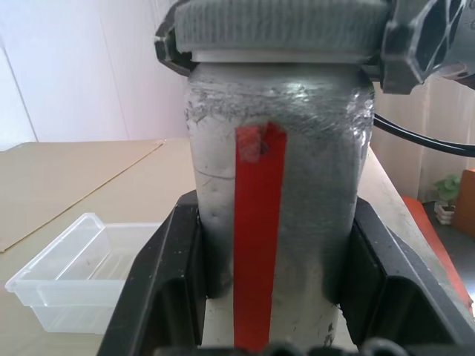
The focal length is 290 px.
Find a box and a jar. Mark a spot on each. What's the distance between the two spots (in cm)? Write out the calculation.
Box: at (85, 271), depth ≈ 24.6 cm
Jar: at (311, 199), depth ≈ 6.1 cm
Difference in the image plane ≈ 16.5 cm
Depth difference = 24.6 − 6.1 = 18.5 cm
Straight-line distance = √(difference in the image plane² + depth difference²) = √(16.5² + 18.5²) = 24.8 cm
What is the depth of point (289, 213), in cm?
6.1
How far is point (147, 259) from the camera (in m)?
0.064
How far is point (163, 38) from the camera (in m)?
0.064
